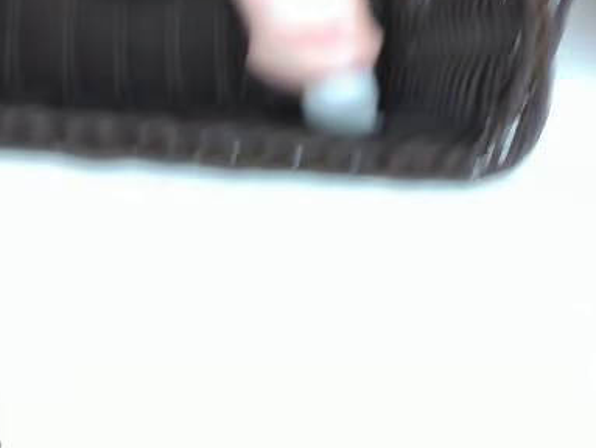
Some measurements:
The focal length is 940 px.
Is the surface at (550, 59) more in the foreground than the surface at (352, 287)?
Yes

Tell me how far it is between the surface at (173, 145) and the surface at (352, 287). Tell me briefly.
Roughly 0.138 metres.

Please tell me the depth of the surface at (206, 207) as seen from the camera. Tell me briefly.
Roughly 0.387 metres from the viewpoint.

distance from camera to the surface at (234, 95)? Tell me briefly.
Looks like 0.383 metres.

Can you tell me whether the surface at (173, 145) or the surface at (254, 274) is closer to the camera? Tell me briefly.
The surface at (173, 145).

